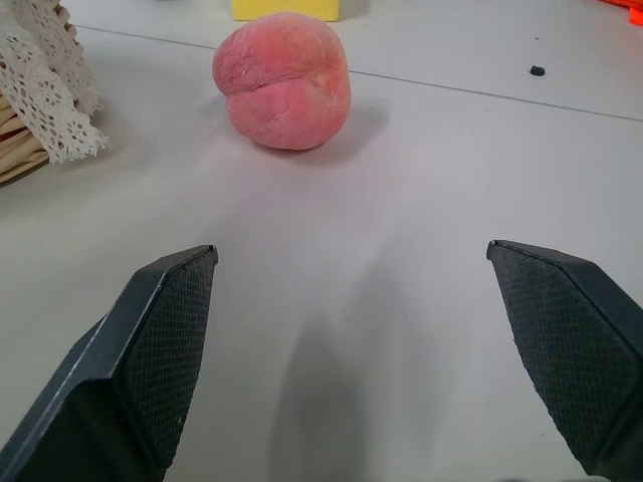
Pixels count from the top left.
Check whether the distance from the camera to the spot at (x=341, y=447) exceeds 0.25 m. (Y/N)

N

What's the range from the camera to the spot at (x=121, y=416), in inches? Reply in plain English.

Seen from the camera, the spot at (x=121, y=416) lies at a depth of 2.3 in.

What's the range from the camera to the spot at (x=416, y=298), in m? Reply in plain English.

The spot at (x=416, y=298) appears at a camera distance of 0.147 m.

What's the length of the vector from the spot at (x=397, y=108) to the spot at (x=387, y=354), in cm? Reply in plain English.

The spot at (x=397, y=108) and the spot at (x=387, y=354) sit about 17.1 cm from each other.

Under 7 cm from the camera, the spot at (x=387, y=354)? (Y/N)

N

